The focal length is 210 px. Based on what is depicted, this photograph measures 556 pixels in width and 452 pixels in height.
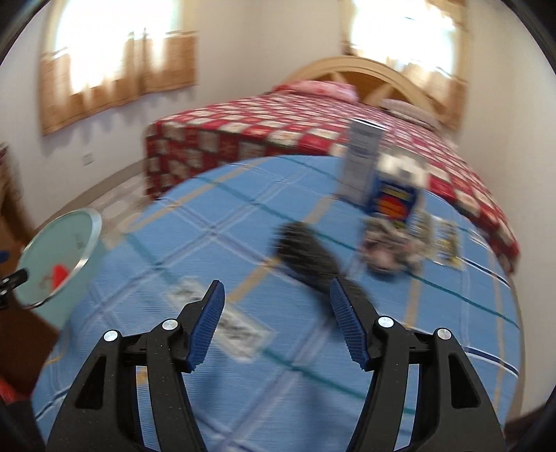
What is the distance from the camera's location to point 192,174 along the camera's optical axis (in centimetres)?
88.2

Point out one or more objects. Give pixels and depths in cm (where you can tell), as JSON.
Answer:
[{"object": "bin", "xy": [59, 257]}, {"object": "blue blanket", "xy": [209, 216], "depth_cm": 26.6}]

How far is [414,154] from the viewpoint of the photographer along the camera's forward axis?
250 mm

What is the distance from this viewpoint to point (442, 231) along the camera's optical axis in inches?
10.82

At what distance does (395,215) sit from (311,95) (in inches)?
75.16

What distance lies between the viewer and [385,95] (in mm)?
1763

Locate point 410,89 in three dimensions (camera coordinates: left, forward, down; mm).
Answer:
(-1436, 1575, -1470)

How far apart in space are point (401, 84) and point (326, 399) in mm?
2577

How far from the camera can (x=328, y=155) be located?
54.8cm

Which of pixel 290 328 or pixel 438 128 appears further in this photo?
pixel 438 128

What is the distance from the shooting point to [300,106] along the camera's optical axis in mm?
1178

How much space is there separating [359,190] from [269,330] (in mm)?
251

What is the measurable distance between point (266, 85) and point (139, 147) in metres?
1.758

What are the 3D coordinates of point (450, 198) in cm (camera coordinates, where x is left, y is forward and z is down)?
(-46.2, 42.0, -7.9)

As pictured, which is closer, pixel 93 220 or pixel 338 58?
pixel 93 220

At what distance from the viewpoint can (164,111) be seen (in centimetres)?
161.8

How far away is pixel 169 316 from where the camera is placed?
0.520 ft
